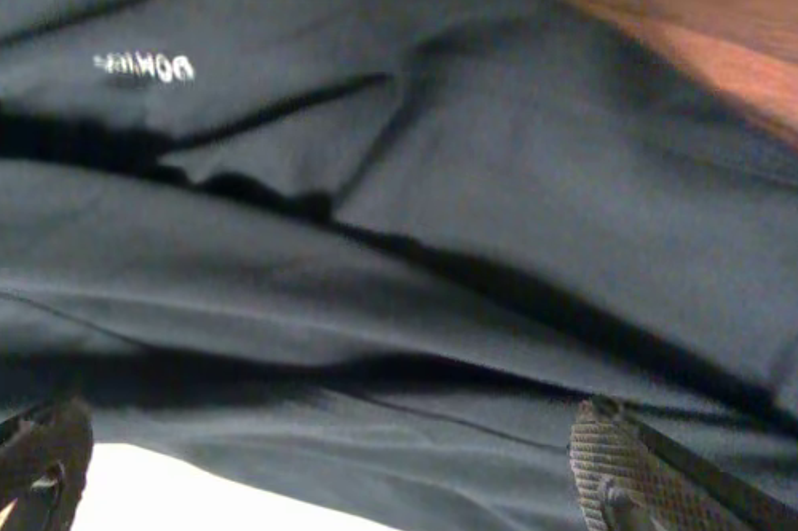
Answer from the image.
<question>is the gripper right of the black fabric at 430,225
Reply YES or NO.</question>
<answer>NO</answer>
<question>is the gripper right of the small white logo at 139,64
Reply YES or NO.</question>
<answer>YES</answer>
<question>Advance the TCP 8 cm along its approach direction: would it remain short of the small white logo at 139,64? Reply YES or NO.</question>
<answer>YES</answer>
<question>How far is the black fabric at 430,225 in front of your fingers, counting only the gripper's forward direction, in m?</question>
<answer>about 0.092 m</answer>
